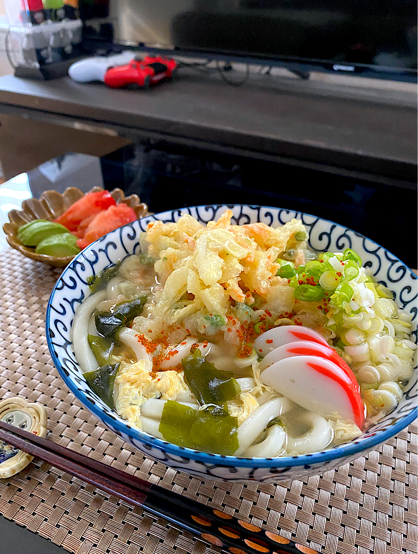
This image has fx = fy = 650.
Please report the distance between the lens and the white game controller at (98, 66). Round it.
about 4 ft
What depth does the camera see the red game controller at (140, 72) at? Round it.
about 4 ft
